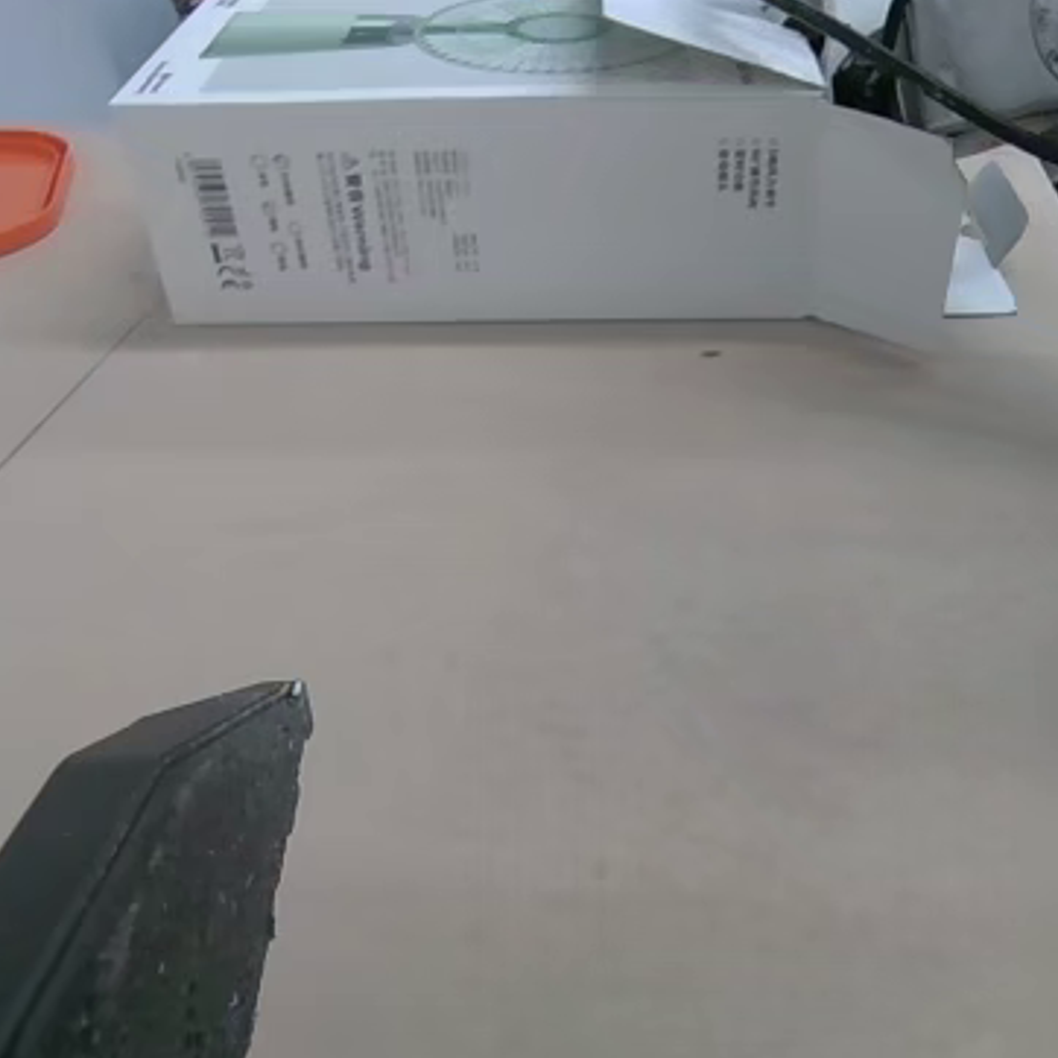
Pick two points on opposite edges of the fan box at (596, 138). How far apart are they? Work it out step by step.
Real span ≈ 27.4 cm
Edges: (120, 126), (944, 147)
Apparent span = √((944 - 120)² + (147 - 126)²) = 824 px
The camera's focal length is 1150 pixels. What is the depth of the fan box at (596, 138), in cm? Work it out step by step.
Distance = focal length × real span / apparent span = 1150 × 27.4 / 824 = 38.2 cm
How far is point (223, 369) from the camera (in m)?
0.424
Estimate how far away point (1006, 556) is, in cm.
33.8
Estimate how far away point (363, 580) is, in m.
0.321
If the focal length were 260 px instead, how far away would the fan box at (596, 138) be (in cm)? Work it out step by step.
Distance = focal length × real span / apparent span = 260 × 27.4 / 824 = 8.6 cm
